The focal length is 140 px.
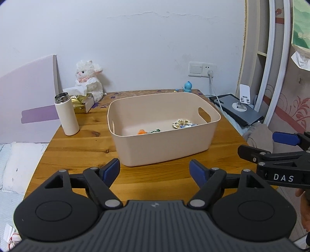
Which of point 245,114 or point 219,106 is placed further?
point 219,106

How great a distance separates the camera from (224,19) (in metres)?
0.62

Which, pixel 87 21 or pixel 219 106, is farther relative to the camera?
pixel 219 106

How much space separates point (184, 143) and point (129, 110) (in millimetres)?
223

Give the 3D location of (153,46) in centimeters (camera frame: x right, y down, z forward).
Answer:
(-0.8, -42.8, 69.9)

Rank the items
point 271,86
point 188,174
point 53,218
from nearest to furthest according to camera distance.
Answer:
point 53,218 → point 188,174 → point 271,86

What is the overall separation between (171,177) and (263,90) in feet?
2.64

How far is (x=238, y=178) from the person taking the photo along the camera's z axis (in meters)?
0.09

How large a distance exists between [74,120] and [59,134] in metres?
0.10

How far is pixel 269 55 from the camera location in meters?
0.57

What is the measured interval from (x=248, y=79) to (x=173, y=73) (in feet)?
1.86

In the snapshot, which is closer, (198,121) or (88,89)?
(198,121)

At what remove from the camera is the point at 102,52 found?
675mm

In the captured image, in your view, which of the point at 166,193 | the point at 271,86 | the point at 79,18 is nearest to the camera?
the point at 166,193

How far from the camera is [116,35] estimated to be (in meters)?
0.64

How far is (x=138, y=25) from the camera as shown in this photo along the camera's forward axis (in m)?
0.62

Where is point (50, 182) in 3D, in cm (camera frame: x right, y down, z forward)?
(-6.7, 3.7, 7.0)

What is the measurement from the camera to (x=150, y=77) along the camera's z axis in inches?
31.52

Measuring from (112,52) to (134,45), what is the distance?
0.12 m

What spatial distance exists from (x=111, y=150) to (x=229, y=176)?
388 mm

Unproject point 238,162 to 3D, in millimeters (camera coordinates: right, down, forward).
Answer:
(255, 111, 378)

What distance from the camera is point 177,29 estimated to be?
65.1 cm

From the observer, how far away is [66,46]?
0.61m
